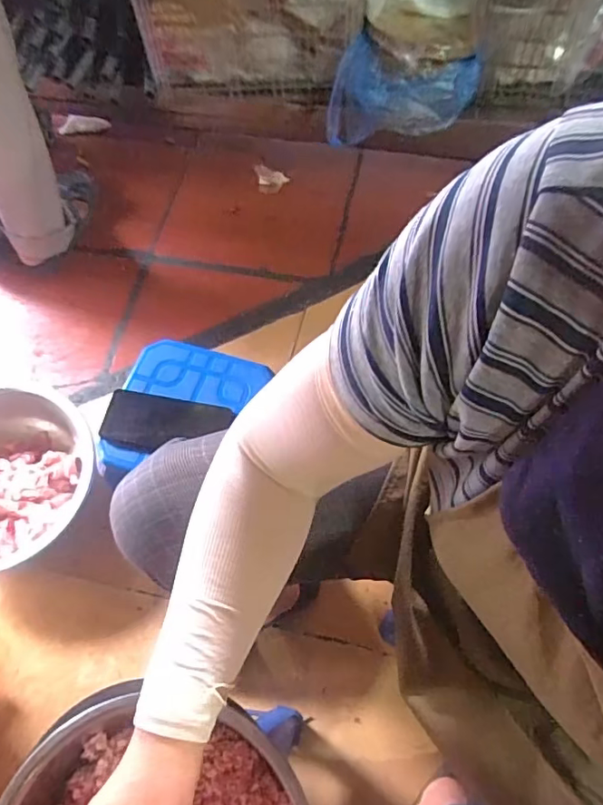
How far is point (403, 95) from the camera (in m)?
0.96
